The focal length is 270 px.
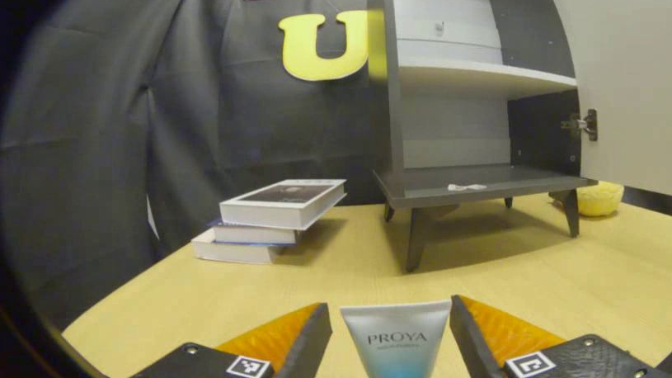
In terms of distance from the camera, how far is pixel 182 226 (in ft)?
2.869

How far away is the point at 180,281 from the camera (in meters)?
0.400

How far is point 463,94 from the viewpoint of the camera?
0.528 meters

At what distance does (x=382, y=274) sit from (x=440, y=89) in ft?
1.408

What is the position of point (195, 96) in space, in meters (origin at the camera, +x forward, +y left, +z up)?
(0.821, 0.538, 0.371)

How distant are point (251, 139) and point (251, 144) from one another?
2.2 cm

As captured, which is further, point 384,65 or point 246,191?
point 246,191

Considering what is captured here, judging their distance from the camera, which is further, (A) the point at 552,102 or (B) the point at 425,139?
(B) the point at 425,139

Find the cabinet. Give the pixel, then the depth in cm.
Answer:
(439, 66), 31.4 cm

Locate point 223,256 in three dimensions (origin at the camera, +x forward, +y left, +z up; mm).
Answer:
(488, 236, -154)

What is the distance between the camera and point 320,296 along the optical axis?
365 mm

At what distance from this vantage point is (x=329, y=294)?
370 mm

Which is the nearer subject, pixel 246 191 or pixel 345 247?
pixel 345 247

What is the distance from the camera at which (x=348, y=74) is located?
2.632ft

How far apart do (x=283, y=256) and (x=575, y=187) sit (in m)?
0.584

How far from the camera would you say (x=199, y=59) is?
80.5cm

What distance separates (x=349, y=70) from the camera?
2.618 feet

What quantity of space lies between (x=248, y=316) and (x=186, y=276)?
0.194 meters
